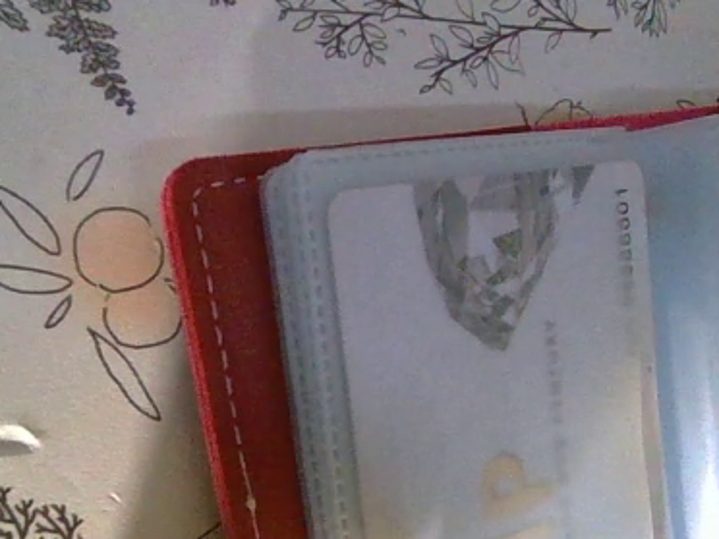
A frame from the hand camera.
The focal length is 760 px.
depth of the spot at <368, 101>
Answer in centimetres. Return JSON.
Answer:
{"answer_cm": 10.6}
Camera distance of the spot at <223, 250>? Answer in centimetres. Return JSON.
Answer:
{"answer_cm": 8.9}
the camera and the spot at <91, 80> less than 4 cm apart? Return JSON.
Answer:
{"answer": false}
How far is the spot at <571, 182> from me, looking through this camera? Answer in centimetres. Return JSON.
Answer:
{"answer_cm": 10.8}
